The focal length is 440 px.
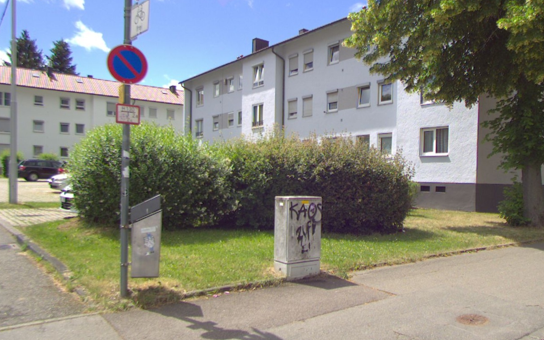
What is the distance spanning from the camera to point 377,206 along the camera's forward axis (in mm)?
9922

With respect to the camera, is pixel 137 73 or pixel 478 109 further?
pixel 478 109

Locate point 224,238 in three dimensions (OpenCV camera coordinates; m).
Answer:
(-0.87, 1.24, 8.35)

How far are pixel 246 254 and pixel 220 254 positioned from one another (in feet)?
1.32

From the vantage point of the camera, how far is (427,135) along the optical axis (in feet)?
63.5

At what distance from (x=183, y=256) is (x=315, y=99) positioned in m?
20.5

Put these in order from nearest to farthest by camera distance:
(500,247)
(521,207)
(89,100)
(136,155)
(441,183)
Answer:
1. (136,155)
2. (500,247)
3. (521,207)
4. (441,183)
5. (89,100)

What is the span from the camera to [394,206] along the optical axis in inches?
399

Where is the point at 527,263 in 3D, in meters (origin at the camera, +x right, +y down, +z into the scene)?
(4.43, 1.56, 7.31)

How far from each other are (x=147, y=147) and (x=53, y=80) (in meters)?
49.6

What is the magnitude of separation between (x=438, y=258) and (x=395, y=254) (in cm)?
79

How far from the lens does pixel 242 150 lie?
1021 centimetres

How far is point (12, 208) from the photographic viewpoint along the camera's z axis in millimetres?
13821

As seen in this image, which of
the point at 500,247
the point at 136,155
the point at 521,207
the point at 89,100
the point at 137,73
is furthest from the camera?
the point at 89,100

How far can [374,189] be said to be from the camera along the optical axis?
983cm

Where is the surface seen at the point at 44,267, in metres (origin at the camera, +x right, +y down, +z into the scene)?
(-3.05, 1.27, 6.24)

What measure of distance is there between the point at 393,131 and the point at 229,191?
13.4m

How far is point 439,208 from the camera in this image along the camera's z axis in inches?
677

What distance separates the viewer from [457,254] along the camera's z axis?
26.2 ft

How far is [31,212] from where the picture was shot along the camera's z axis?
42.4ft

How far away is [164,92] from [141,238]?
53386 mm

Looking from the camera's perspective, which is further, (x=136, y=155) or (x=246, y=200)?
(x=246, y=200)
